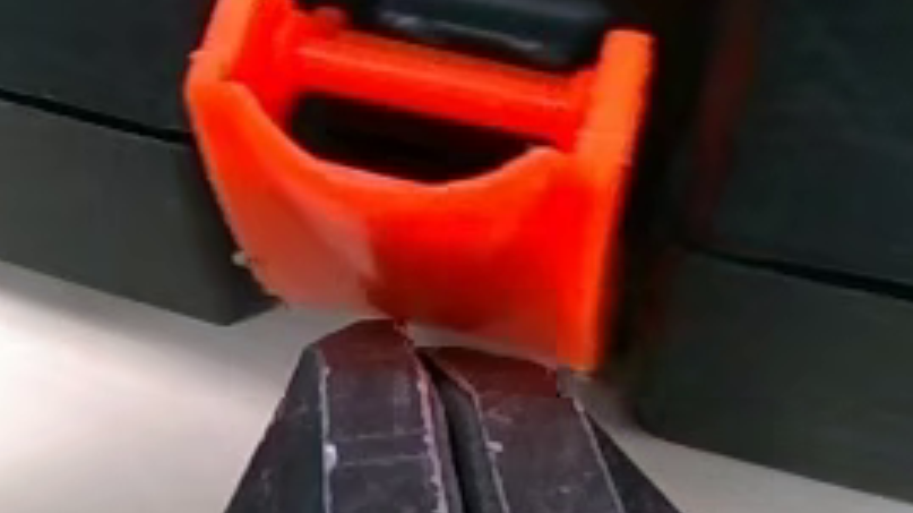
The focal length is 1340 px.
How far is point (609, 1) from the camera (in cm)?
8.7
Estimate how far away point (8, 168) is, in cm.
11.6
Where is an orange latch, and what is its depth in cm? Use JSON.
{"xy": [425, 191], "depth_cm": 7.9}
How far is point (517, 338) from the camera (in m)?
0.09
